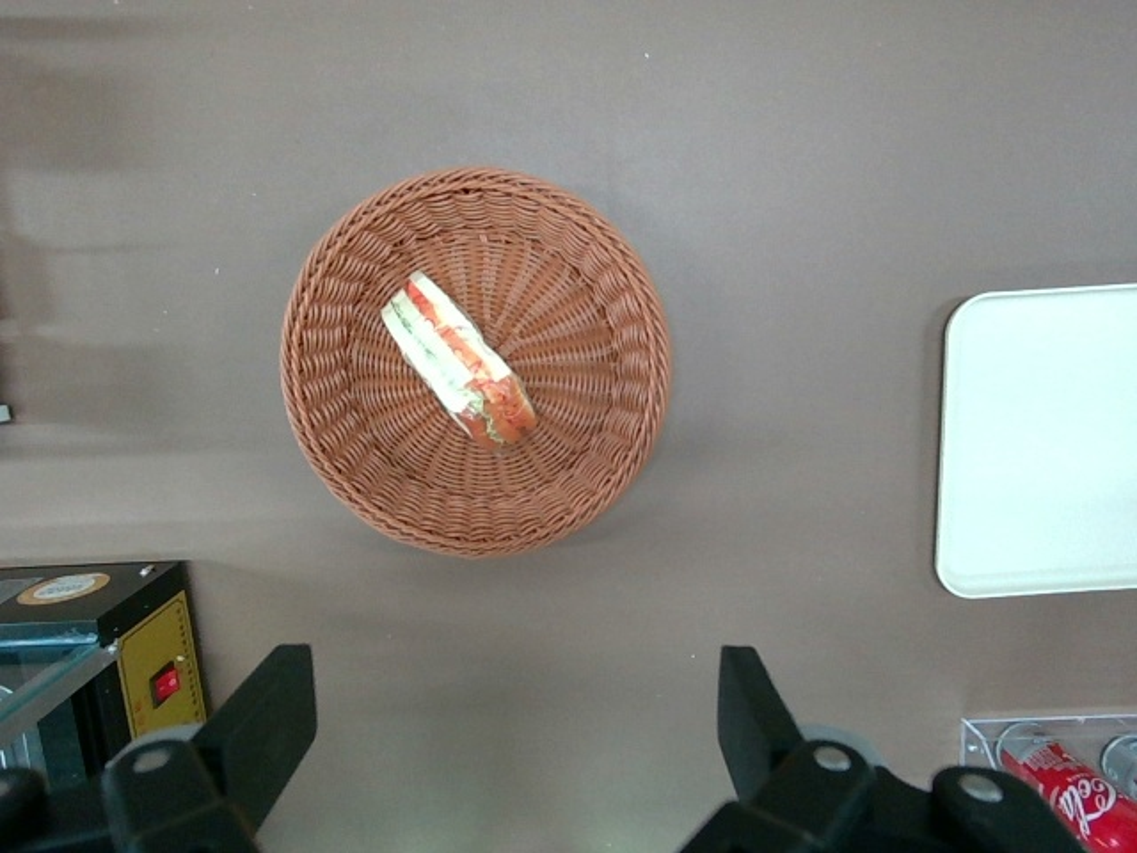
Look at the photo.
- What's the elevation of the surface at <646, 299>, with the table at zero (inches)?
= 2.1
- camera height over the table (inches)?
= 22.5
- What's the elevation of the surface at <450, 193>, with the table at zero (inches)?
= 1.9
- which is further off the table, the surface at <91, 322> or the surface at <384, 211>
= surface at <384, 211>
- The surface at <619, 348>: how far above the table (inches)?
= 0.8
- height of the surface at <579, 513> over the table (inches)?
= 2.1
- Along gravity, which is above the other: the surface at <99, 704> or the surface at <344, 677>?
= surface at <99, 704>
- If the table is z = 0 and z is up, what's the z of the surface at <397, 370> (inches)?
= 0.6
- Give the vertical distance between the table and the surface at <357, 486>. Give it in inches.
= 2.0
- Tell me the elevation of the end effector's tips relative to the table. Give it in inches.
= 16.6
